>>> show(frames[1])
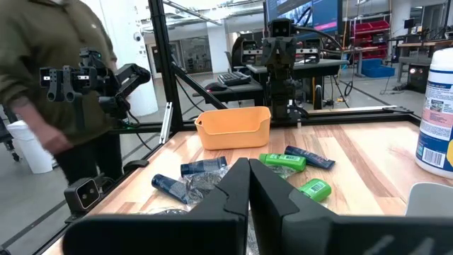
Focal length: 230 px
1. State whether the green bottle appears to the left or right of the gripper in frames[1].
right
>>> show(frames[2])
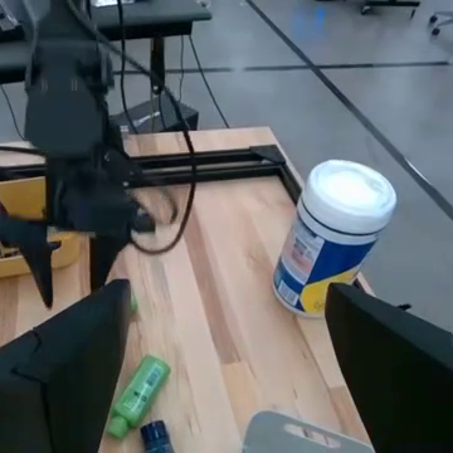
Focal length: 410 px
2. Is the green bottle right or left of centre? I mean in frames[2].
left
